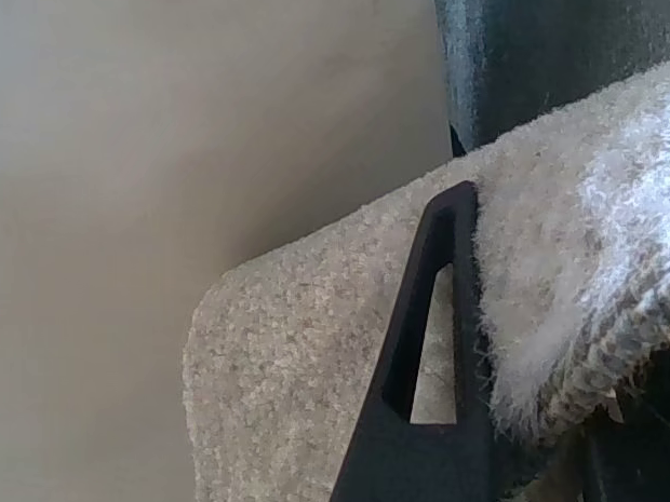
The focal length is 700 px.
Compute the norm of the vector from the point at (204, 161) to the point at (342, 55).
a) 0.014 metres b) 0.106 metres c) 0.054 metres d) 0.028 metres
Answer: c) 0.054 metres
distance from camera to the point at (204, 161)?
a) 0.108 metres b) 0.226 metres
Answer: b) 0.226 metres
What's the camera depth reading for the point at (168, 232)?
a) 0.237 metres b) 0.153 metres
Answer: a) 0.237 metres
I'd like to know which is nearer the camera: the point at (126, 394) or the point at (75, 263).
a) the point at (75, 263) b) the point at (126, 394)
Answer: a) the point at (75, 263)
From the camera's point of view, is the point at (126, 179) more than 0.1 metres away?
a) No b) Yes
Answer: b) Yes
Tell me how far into the scene the point at (172, 424) sits, measured from the camera.
a) 0.300 metres b) 0.143 metres c) 0.436 metres d) 0.207 metres
Answer: a) 0.300 metres
